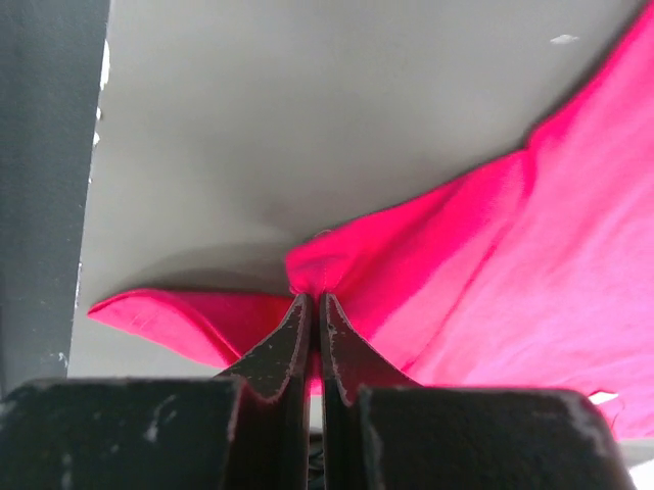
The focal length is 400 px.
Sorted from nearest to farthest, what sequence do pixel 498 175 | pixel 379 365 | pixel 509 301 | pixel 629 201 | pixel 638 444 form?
pixel 379 365
pixel 498 175
pixel 629 201
pixel 509 301
pixel 638 444

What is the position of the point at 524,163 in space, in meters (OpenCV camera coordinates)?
(0.074, -0.032, 0.149)

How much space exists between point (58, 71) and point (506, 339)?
0.835 ft

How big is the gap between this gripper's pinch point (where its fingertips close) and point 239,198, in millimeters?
49

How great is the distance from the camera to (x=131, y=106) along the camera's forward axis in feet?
0.400

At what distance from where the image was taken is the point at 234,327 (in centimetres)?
17.4

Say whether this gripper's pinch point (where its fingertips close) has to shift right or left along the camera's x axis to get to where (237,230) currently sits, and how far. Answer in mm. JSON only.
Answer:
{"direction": "left", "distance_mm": 32}

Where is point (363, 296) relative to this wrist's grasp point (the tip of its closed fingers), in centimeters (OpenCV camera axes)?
(2.0, 0.1, 2.8)

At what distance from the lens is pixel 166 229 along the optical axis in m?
0.157

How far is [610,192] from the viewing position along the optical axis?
6.55 inches

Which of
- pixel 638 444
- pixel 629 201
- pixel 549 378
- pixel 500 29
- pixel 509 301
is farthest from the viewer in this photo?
pixel 638 444

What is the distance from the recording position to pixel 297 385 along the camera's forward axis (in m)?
0.070

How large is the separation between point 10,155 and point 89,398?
0.509 feet

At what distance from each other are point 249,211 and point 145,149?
0.043 meters

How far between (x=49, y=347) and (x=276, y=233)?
6.27 inches

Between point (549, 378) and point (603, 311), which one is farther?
point (549, 378)

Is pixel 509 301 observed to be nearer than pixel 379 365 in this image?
No

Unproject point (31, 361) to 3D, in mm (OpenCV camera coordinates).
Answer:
(-172, 66, 229)

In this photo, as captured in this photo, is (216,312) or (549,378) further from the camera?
(549,378)

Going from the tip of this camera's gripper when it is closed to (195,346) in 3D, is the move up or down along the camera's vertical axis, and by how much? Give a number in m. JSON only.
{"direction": "down", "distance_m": 0.027}

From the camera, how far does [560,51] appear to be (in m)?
0.125

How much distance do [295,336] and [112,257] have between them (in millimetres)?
105

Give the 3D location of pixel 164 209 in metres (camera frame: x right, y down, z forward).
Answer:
(-0.062, -0.015, 0.151)

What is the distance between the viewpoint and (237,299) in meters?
0.185

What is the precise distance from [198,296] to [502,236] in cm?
13.8

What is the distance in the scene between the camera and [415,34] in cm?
11.7

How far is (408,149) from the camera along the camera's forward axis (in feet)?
0.475
